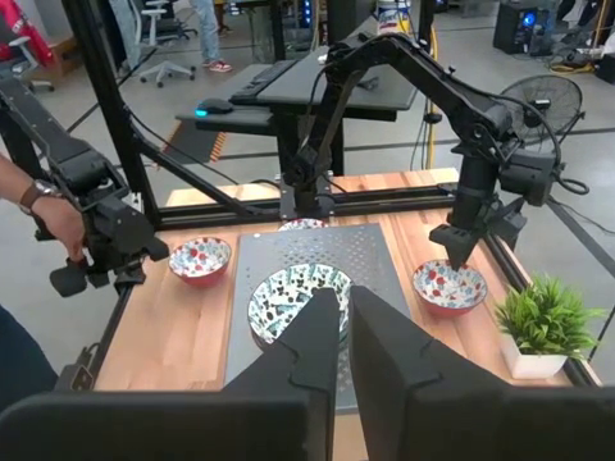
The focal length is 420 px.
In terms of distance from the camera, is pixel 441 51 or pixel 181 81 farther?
pixel 441 51

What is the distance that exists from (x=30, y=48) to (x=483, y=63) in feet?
16.187

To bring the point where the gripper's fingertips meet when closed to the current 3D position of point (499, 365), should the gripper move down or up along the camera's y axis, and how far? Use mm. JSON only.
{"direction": "down", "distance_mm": 187}

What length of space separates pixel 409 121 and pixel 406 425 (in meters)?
3.553

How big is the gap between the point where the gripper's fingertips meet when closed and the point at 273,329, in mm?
369

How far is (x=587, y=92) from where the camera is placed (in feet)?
12.253

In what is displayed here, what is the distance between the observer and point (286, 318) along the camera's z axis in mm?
483

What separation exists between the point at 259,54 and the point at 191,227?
4073 mm

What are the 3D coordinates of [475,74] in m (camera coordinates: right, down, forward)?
(1.742, -1.609, 4.312)

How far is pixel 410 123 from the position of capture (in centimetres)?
337.2

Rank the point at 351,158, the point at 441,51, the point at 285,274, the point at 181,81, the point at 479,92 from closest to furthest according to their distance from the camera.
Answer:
the point at 285,274 → the point at 479,92 → the point at 351,158 → the point at 181,81 → the point at 441,51

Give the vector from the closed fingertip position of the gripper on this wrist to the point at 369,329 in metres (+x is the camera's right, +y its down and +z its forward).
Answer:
(0.002, 0.000, -0.027)

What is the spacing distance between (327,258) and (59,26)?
558.9 cm

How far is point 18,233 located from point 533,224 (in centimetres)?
297.1

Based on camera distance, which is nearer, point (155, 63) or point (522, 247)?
point (522, 247)

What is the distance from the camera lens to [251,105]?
4.484 ft

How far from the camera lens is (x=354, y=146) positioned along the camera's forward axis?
310.8 cm

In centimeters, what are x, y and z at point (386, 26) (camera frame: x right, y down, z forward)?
(26.7, -69.3, 141.4)

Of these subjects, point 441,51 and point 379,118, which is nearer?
point 379,118

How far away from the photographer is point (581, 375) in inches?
23.12

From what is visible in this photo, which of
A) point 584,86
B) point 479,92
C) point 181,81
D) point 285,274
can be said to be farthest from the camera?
point 181,81

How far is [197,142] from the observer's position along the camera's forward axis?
331.5 centimetres

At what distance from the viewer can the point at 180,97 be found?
411.2cm

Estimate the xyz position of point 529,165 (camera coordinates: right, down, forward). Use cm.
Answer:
(32.3, -9.4, 60.5)

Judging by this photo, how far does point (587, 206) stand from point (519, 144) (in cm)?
217.2

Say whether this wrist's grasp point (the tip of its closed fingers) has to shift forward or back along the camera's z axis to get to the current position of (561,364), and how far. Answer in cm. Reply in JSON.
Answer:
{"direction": "forward", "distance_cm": 46.4}

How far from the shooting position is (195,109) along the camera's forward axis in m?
1.385
